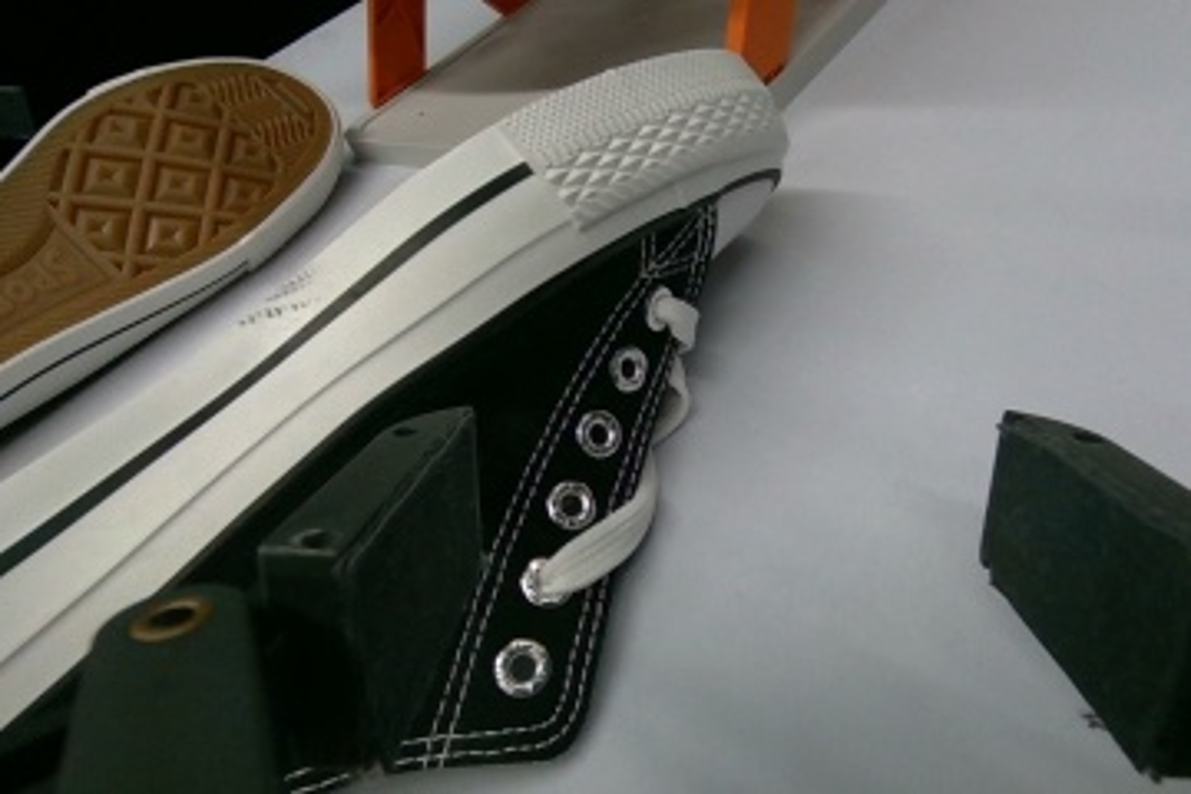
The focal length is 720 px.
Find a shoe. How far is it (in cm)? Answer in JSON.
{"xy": [173, 176], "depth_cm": 31.2}
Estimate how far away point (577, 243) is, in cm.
14.1
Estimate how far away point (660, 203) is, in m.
0.15
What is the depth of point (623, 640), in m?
0.14
